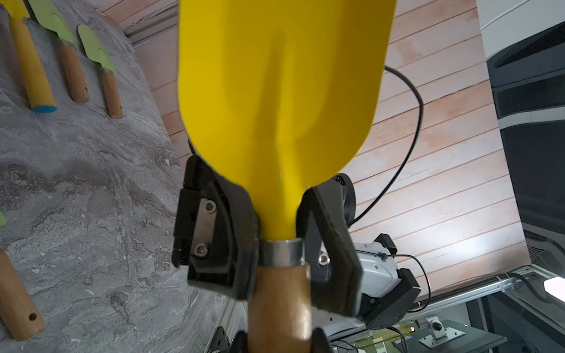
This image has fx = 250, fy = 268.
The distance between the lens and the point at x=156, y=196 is 53.5cm.
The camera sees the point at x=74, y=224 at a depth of 32.7cm.
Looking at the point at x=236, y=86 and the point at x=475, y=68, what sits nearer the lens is the point at x=236, y=86.
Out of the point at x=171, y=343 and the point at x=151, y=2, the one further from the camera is the point at x=151, y=2.
